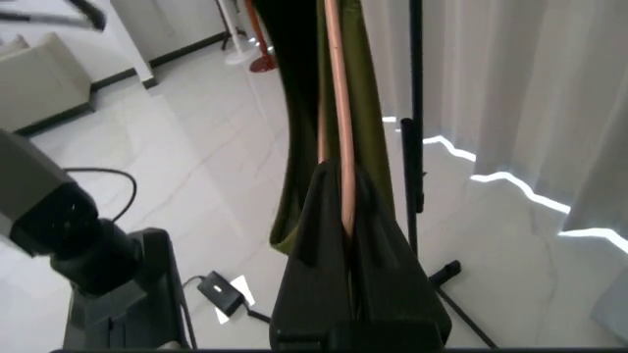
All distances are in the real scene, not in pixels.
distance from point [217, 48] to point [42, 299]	3.28 m
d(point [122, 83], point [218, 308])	3.64 m
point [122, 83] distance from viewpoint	3.83 m
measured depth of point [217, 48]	3.94 m
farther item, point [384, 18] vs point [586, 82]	point [384, 18]
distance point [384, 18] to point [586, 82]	0.89 m
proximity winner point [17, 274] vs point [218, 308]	point [218, 308]
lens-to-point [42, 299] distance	1.52 m
